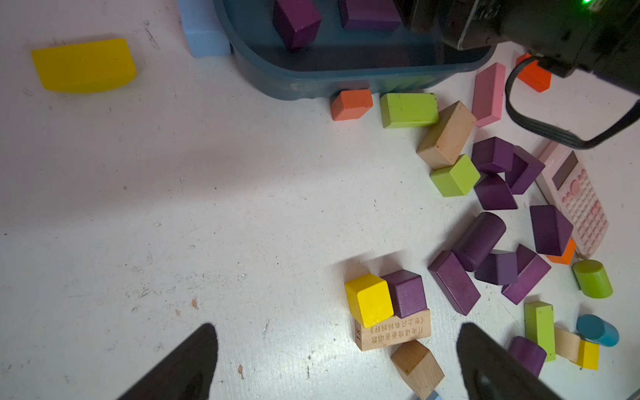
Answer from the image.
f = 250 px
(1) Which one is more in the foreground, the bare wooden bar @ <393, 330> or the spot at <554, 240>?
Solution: the bare wooden bar @ <393, 330>
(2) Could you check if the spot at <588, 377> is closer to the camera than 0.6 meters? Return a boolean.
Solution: true
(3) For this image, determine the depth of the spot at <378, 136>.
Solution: 25.2 centimeters
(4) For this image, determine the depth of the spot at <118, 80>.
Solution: 18.8 centimeters
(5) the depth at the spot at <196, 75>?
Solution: 21.1 centimeters
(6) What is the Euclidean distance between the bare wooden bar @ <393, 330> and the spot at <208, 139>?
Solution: 22.4 centimeters
